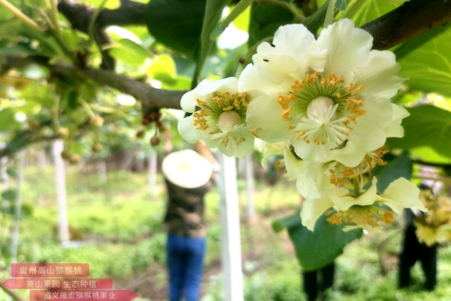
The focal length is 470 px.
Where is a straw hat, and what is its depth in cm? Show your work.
Location: (186, 169)
Opposite edges: (161, 164), (211, 173)
Span in pixels = √((211 - 161)² + (173 - 164)²) = 51 px
True span ≈ 33.5 cm
Distance = focal length × true span / span in pixels = 470 × 33.5 / 51 = 308.7 cm
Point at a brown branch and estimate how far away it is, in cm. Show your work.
Location: (124, 86)
Opposite edges: (47, 64), (179, 103)
Span in pixels = √((179 - 47)² + (103 - 64)²) = 138 px
True span ≈ 28.8 cm
Distance = focal length × true span / span in pixels = 470 × 28.8 / 138 = 98.1 cm
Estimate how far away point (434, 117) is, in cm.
94.8
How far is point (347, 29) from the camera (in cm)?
68.4
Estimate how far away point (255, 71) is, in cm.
70.4
